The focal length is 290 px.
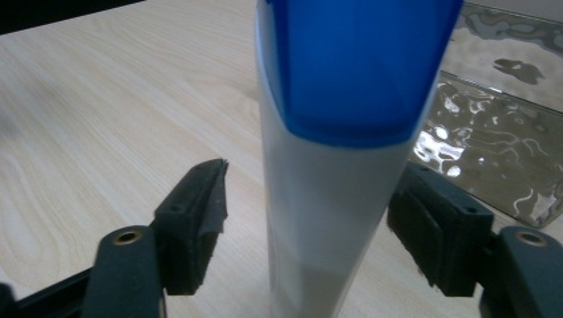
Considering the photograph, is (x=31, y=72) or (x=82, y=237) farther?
(x=31, y=72)

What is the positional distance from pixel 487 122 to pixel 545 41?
0.164m

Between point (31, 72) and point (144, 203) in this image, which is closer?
point (144, 203)

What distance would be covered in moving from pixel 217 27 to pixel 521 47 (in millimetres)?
361

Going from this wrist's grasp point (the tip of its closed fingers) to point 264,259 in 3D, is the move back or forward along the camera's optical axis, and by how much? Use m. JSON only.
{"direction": "forward", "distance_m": 0.057}

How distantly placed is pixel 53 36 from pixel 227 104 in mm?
306

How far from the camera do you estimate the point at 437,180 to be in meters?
0.083

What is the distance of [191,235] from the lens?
0.217 ft

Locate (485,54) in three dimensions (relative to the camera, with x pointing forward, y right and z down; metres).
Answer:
(0.280, 0.200, -0.102)

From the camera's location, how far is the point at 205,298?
153 mm

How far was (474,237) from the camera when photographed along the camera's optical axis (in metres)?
0.067

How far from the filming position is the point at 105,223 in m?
0.186

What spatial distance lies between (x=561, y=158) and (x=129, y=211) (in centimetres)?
25.2

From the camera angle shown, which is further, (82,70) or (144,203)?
(82,70)

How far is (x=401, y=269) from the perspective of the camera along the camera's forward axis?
16.5cm

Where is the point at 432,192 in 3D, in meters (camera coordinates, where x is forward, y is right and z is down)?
(0.077, 0.040, 0.009)

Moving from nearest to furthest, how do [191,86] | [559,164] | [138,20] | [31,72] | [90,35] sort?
1. [559,164]
2. [191,86]
3. [31,72]
4. [90,35]
5. [138,20]

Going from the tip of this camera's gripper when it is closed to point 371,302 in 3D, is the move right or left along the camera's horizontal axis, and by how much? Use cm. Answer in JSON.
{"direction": "right", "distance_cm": 3.9}

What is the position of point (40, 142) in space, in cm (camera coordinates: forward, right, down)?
(24.1, -20.2, -1.4)

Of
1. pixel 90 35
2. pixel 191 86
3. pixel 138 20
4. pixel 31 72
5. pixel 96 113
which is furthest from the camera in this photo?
pixel 138 20

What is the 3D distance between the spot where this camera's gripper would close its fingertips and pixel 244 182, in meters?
0.105

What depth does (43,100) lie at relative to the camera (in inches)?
11.19

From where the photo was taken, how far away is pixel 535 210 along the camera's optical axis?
17.1 centimetres

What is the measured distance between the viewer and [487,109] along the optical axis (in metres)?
0.160

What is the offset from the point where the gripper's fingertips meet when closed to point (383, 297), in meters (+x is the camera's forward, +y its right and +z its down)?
(0.042, 0.046, 0.068)

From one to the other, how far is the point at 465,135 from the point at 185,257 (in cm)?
18.0

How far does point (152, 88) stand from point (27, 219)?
0.536ft
